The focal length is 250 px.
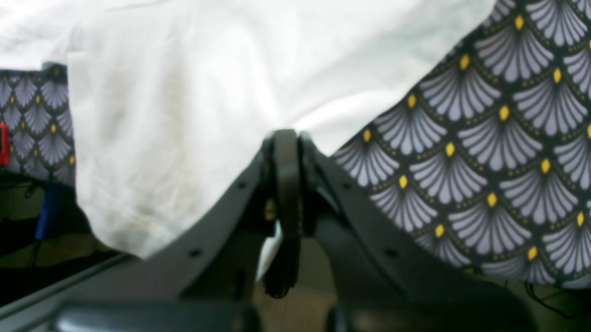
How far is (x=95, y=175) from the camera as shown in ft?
0.525

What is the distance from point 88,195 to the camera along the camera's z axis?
0.161 metres

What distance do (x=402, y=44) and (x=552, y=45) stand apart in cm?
6.1

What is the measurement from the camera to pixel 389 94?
0.389 ft

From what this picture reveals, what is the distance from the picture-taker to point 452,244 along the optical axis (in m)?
0.120

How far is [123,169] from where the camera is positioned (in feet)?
0.510

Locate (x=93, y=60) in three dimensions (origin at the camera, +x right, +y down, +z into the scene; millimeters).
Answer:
(-125, -66, 154)

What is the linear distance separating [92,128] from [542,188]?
0.244m

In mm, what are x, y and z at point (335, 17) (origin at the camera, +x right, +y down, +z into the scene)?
(19, -72, 122)

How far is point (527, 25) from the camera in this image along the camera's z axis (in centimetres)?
10.6

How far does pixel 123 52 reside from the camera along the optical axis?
5.86 inches

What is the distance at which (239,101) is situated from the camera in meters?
0.137

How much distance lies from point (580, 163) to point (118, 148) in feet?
0.776

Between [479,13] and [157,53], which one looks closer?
[479,13]

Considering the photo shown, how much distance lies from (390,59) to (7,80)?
0.878 ft

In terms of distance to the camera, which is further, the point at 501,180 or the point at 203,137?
the point at 203,137

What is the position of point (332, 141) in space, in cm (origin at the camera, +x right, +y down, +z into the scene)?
(1.8, -1.3, 12.6)

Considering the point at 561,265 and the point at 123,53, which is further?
the point at 123,53

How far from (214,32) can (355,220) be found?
5.00 inches

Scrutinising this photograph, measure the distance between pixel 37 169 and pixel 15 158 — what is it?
2.4 cm

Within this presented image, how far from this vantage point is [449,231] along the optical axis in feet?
0.394
